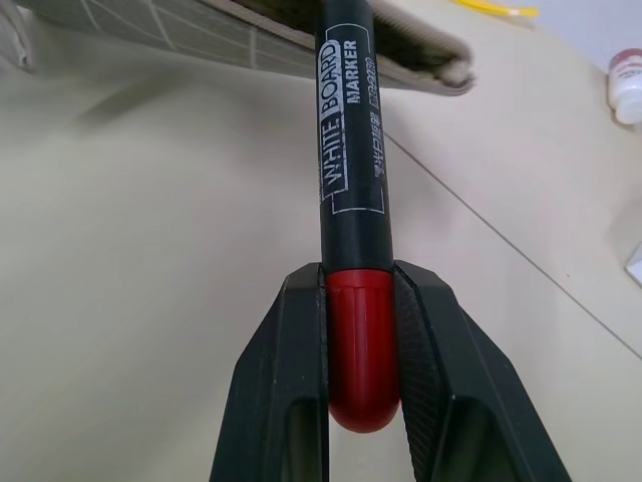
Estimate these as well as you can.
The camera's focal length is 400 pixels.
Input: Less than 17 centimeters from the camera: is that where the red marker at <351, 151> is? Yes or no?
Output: yes
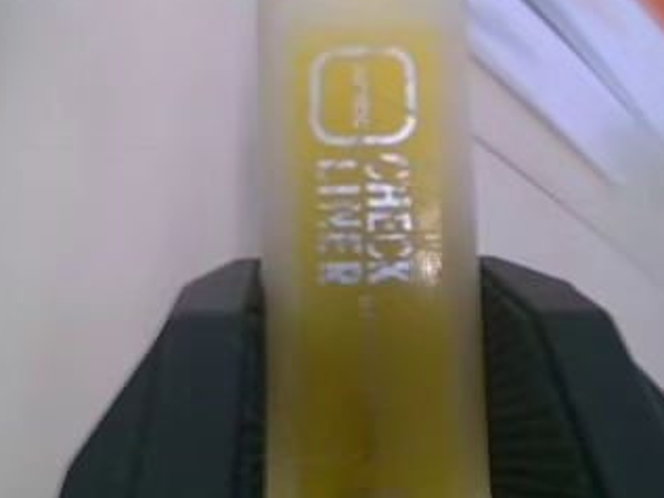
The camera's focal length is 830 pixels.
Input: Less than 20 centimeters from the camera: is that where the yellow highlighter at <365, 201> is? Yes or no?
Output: yes
